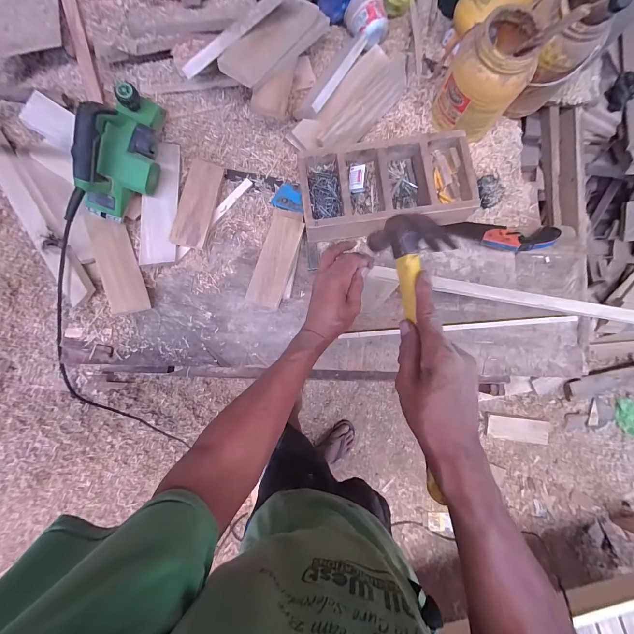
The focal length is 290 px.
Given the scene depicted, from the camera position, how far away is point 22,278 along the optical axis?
0.660 meters

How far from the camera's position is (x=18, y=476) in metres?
0.836

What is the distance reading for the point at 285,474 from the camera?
0.687 m

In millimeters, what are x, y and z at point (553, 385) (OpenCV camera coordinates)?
(1049, 305, 1281)

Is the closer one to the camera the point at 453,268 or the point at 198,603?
the point at 198,603

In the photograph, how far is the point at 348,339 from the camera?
672 millimetres

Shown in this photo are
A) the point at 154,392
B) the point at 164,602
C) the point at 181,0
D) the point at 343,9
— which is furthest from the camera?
the point at 154,392

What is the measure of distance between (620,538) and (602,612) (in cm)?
62.3

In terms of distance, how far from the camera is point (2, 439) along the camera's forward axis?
29.53 inches

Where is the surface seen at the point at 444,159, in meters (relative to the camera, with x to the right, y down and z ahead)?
(0.282, -0.349, 0.638)

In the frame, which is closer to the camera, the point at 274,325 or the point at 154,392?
the point at 274,325

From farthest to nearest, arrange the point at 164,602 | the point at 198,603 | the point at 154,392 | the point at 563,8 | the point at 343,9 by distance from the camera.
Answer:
the point at 154,392 > the point at 343,9 > the point at 563,8 > the point at 198,603 > the point at 164,602

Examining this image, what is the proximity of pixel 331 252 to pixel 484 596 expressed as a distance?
41.9 centimetres

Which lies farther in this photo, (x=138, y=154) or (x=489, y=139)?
(x=489, y=139)

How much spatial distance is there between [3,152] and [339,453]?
1430 mm

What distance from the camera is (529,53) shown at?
531 millimetres

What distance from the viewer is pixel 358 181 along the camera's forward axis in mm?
645

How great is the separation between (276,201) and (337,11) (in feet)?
1.534

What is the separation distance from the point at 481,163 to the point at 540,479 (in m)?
1.448

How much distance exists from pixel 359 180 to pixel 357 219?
0.098 metres

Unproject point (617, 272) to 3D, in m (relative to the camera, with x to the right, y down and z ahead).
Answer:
(1.352, -0.201, 1.298)

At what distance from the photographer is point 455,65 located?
1.933 ft

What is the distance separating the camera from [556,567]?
1.279 metres
